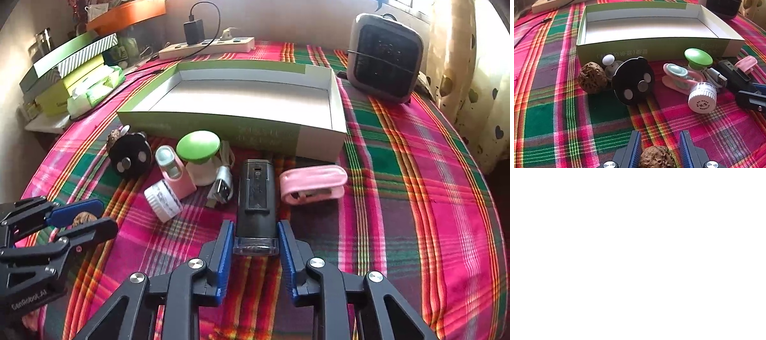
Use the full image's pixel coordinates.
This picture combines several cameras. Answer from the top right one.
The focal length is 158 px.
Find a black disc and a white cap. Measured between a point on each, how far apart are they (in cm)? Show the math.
Black disc: at (634, 81), depth ≈ 14.2 cm
White cap: at (701, 98), depth ≈ 13.7 cm
Difference in the image plane ≈ 6.2 cm
Depth difference = 14.2 − 13.7 = 0.5 cm
Total distance = √(difference in the image plane² + depth difference²) = √(6.2² + 0.5²) = 6.2 cm
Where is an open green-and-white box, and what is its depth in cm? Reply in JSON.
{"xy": [657, 46], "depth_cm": 17.6}
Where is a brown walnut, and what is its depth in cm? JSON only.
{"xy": [656, 167], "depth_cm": 9.3}
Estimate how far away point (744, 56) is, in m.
0.246
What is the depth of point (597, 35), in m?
0.220
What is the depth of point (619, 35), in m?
0.226
